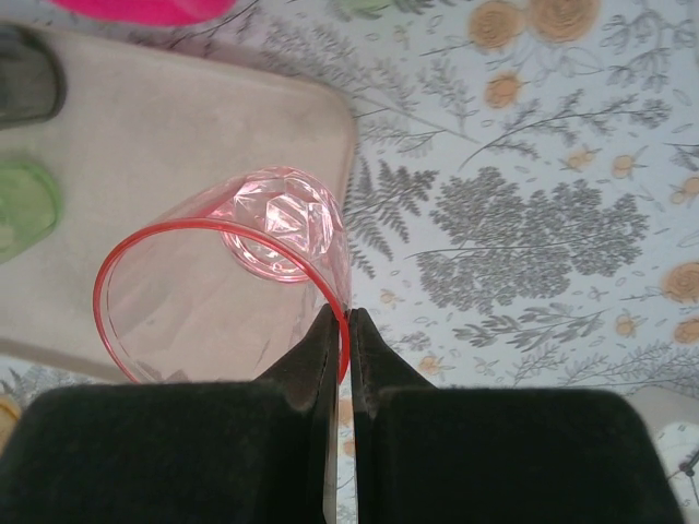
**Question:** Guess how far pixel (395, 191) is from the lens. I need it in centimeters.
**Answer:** Roughly 29.9 centimeters

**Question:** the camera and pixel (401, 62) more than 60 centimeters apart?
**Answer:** No

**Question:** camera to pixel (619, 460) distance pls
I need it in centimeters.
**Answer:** Roughly 3.1 centimeters

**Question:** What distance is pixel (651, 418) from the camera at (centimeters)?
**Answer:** Roughly 30.6 centimeters

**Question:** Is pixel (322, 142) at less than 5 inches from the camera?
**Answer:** No

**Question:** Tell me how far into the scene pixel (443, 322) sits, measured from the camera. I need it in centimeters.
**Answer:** Roughly 32.7 centimeters

